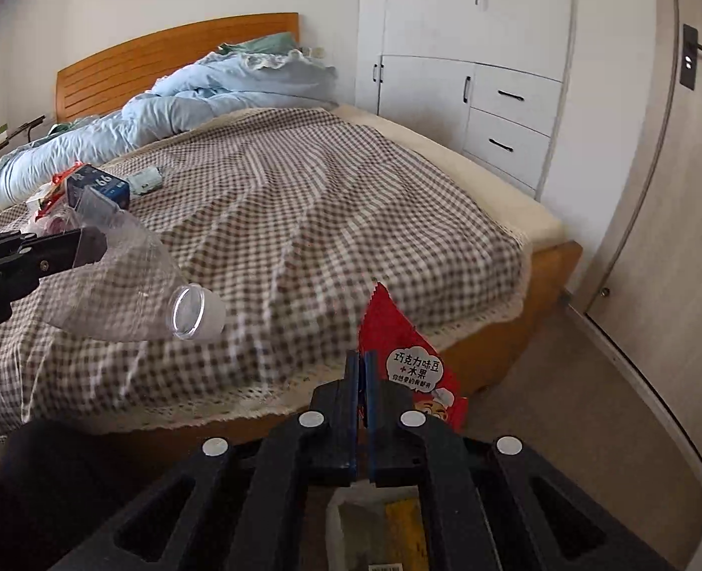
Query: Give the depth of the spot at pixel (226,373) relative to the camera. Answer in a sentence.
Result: The distance between the lens and the spot at pixel (226,373) is 24.9 centimeters.
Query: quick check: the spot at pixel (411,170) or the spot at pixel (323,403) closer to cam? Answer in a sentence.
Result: Depth-wise, of the spot at pixel (411,170) and the spot at pixel (323,403), the nearer is the spot at pixel (323,403).
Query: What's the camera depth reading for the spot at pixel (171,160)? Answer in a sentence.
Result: In this image, the depth of the spot at pixel (171,160) is roughly 62.6 centimeters.
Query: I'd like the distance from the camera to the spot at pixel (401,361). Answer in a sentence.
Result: The scene depth at the spot at pixel (401,361) is 14.0 centimeters.
